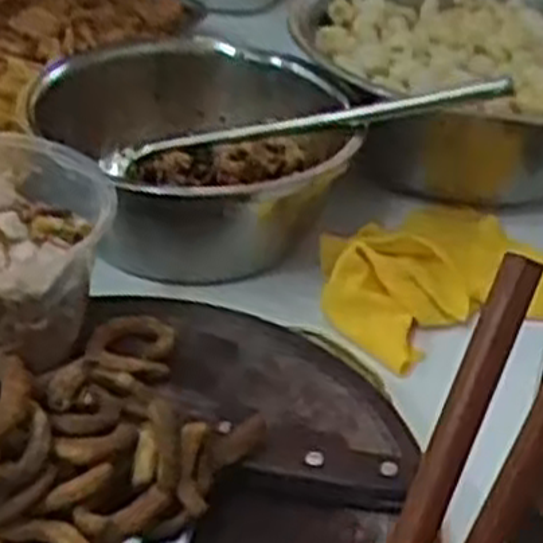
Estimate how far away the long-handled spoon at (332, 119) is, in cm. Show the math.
Opposite edges: (101, 167), (511, 80)
True size parallel to the image plane ≈ 33.8 cm
Apparent size = √((511 - 101)² + (167 - 80)²) = 419 px
Focal length ≈ 1030 px
Distance from the camera = focal length · true size / apparent size = 1030 · 33.8 / 419 = 83.1 cm
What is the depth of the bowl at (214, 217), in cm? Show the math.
Opposite edges: (31, 133), (363, 133)
True size parallel to the image plane ≈ 27.4 cm
Apparent size = 363 - 31 = 332 px
Distance from the camera = focal length · true size / apparent size = 1030 · 27.4 / 332 = 85.0 cm
